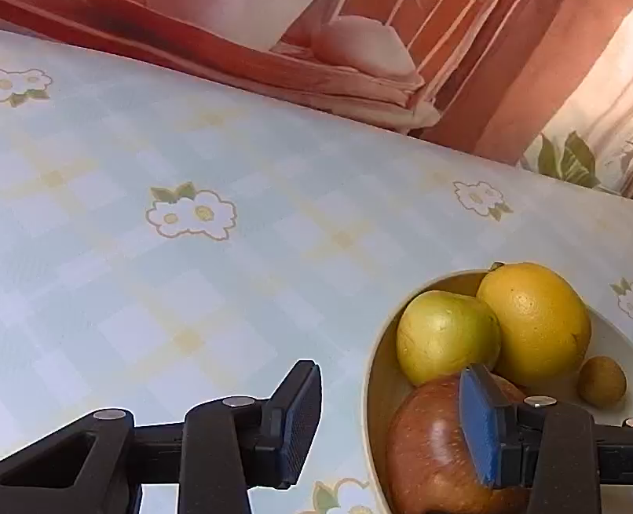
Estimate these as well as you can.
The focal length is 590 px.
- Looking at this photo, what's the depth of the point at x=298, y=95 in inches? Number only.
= 17.4
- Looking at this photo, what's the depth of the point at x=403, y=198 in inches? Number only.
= 13.1
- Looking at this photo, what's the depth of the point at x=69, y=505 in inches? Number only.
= 2.7
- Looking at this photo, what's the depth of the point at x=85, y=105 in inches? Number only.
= 11.4
